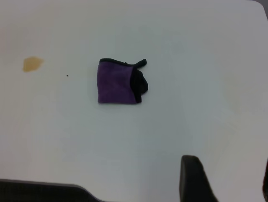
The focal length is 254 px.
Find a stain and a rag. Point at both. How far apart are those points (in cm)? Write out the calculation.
Stain: pixel (32, 64), depth ≈ 60.7 cm
Rag: pixel (119, 82), depth ≈ 56.9 cm
Offset in the image plane ≈ 21.2 cm
Depth offset = 60.7 − 56.9 = 3.8 cm
Distance = √(offset in the image plane² + depth offset²) = √(21.2² + 3.8²) = 21.5 cm
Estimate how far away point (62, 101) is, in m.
0.555
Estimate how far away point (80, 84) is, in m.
0.581
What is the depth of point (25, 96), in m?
0.560
